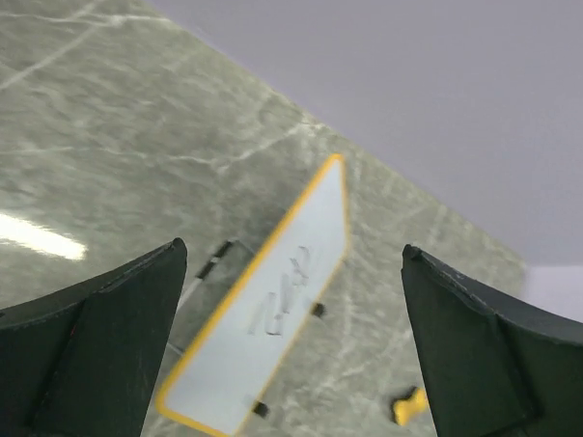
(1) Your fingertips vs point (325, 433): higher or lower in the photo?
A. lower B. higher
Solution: B.
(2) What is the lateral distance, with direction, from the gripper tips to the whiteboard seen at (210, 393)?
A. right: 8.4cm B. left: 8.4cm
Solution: B.
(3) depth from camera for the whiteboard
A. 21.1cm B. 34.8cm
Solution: B.
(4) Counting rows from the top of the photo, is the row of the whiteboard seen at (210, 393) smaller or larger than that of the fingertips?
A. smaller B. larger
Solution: B.
